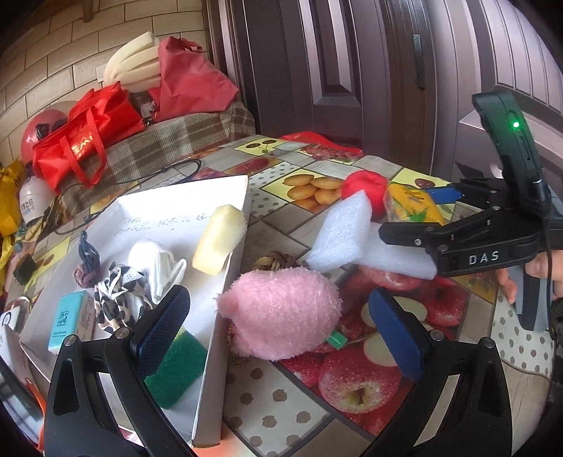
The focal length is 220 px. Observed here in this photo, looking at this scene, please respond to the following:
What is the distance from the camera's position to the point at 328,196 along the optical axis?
299mm

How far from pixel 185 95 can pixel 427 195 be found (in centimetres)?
68.7

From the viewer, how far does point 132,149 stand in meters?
0.52

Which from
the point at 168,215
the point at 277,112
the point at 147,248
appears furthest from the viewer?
the point at 277,112

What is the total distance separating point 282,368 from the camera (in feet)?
0.41

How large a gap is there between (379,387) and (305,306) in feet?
0.26

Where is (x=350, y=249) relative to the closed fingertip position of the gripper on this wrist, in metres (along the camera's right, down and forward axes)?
(0.056, -0.020, 0.029)

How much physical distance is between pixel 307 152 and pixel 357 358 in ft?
1.36

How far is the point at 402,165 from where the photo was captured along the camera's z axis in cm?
46.6

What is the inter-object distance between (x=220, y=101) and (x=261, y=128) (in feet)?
0.70

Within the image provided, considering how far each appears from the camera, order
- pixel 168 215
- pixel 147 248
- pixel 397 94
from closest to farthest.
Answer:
pixel 147 248, pixel 168 215, pixel 397 94

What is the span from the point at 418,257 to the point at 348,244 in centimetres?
7.1

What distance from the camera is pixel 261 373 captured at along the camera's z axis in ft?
0.40

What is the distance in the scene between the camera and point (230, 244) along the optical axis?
0.17m

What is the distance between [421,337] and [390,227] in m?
0.10

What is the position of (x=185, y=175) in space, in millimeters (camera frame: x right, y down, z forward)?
(-211, -123, 453)

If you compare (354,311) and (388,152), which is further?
(388,152)

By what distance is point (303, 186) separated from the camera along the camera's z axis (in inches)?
13.05

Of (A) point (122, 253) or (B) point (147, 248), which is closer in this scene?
(B) point (147, 248)

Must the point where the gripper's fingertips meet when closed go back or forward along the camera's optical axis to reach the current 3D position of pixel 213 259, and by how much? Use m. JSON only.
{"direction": "forward", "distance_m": 0.029}

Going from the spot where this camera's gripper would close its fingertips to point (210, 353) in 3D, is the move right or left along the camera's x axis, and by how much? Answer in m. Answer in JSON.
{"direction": "left", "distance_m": 0.036}

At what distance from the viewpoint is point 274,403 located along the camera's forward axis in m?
0.10

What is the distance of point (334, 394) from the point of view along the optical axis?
0.10 m

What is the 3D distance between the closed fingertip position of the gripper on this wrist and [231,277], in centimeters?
4.8

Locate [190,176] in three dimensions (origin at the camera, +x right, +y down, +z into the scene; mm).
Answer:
(-193, -118, 443)

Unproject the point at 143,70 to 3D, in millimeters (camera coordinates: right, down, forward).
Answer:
(-457, -540, 471)

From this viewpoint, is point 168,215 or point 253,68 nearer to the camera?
point 168,215
